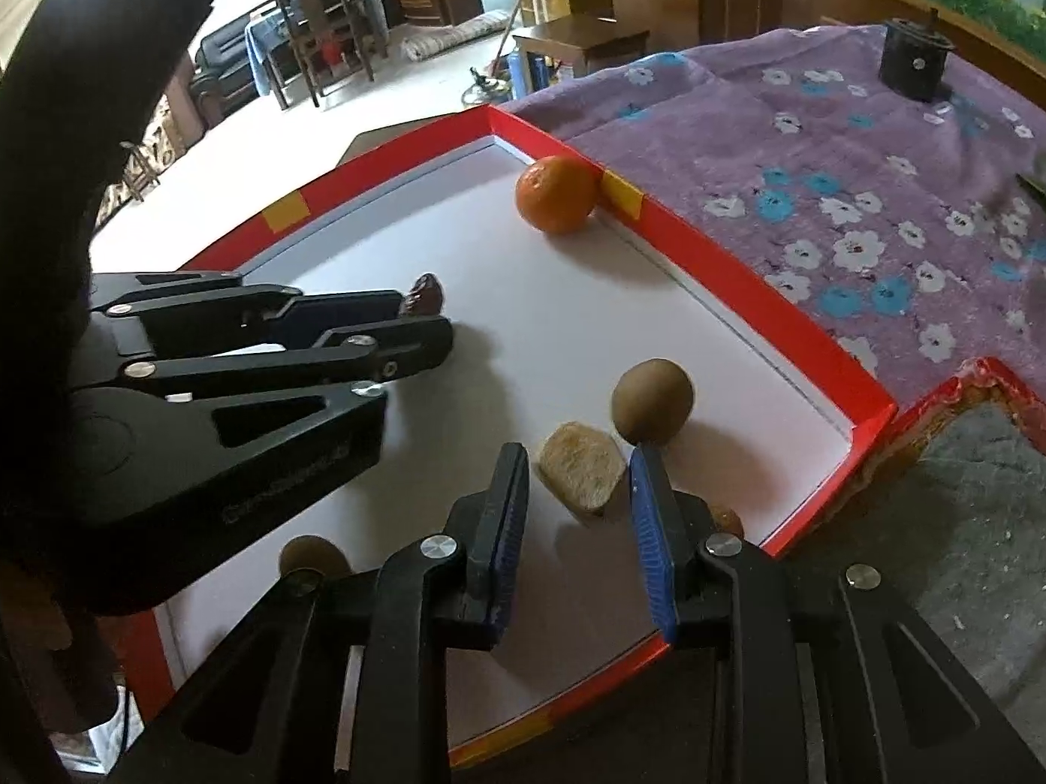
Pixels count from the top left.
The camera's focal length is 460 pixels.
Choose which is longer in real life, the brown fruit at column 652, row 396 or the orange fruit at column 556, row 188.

orange fruit

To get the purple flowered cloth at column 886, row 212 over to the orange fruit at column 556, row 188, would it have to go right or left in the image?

left

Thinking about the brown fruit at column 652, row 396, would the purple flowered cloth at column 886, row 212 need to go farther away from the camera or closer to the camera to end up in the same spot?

closer

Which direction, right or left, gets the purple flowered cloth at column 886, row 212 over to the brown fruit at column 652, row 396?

left

